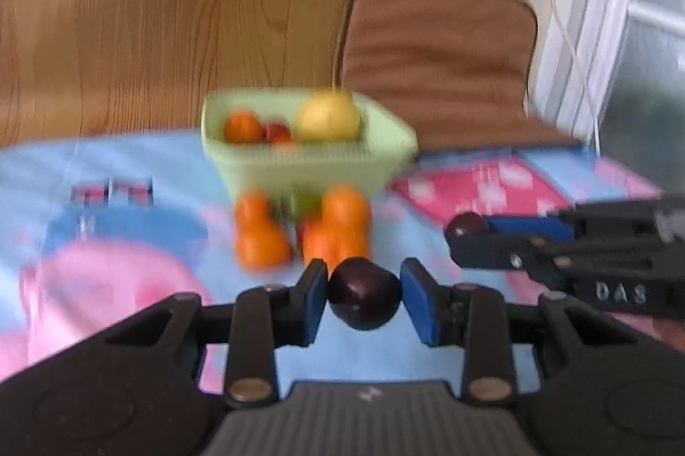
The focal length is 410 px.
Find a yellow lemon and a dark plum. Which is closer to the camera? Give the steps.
Yellow lemon: at (328, 119), depth ~ 38.2 cm
Dark plum: at (363, 298), depth ~ 14.0 cm
Comparison: 14.0 < 38.2
Answer: dark plum
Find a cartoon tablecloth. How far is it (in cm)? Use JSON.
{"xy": [116, 236], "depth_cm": 24.3}
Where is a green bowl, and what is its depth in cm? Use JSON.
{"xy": [306, 154], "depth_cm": 28.1}
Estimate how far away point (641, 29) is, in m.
0.53
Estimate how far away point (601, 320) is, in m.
0.08
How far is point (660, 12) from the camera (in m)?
0.49
